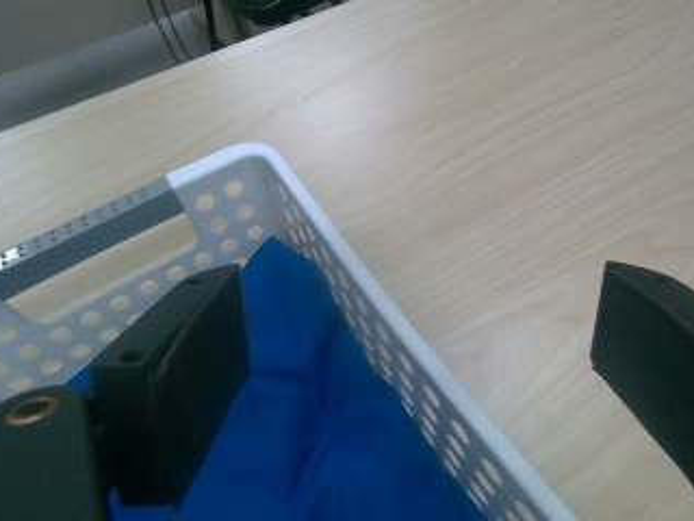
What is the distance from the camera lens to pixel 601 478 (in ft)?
0.602

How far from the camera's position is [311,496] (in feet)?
0.559

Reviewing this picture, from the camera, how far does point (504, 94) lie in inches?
13.07

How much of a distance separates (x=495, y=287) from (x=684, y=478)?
11.2 cm

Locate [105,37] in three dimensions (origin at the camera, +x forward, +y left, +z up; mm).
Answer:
(1291, 644, 594)

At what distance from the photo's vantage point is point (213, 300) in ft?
0.282

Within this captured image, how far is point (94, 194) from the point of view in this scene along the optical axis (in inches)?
12.64

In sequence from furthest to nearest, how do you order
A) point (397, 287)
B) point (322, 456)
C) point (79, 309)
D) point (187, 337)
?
point (397, 287) → point (79, 309) → point (322, 456) → point (187, 337)

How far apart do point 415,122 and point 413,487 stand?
0.237 meters

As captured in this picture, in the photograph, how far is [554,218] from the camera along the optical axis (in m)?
0.261

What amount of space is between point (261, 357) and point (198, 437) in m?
0.123

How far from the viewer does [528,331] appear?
0.224 m

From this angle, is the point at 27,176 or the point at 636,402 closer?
the point at 636,402

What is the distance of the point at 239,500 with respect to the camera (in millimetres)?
178

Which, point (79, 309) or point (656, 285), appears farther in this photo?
point (79, 309)

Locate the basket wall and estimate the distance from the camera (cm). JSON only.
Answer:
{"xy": [371, 294], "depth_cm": 16.0}

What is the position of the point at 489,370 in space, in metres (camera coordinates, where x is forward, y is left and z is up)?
(0.216, -0.066, -0.051)

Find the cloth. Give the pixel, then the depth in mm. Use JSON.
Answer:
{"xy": [309, 424], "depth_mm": 191}

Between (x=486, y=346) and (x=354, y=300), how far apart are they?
0.082 meters
